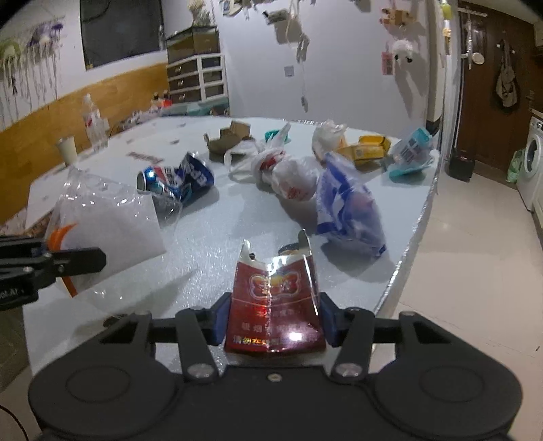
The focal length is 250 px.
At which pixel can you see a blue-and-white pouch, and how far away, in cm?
[345, 207], 19.6 cm

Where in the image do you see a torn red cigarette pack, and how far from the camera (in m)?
(275,298), 0.131 m

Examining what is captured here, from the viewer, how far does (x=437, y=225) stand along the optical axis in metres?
1.407

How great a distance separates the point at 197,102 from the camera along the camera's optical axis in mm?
1259

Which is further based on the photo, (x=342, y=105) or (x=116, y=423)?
(x=342, y=105)

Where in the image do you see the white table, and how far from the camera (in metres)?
[204, 251], 0.244 metres

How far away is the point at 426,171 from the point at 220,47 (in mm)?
1463

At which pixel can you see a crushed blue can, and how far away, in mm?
(176, 179), 331 mm

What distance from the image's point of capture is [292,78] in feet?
3.556

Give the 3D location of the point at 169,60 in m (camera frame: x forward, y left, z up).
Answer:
(1.209, 0.687, 1.106)

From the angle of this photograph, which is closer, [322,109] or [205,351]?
[205,351]

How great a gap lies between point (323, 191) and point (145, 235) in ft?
0.551

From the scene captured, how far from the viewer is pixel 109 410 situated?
0.034m

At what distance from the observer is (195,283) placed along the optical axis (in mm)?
211

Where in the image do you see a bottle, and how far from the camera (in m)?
(93, 122), 0.663 m

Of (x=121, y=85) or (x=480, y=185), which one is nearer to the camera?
(x=121, y=85)

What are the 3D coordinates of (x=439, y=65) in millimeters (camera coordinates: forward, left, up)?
(696, -659, 695)

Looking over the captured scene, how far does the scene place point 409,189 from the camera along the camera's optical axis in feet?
1.018

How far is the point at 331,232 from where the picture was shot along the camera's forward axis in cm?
20.9

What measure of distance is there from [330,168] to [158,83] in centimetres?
183.0

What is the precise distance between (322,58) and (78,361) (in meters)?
1.245

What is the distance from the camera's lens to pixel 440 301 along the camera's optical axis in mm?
981
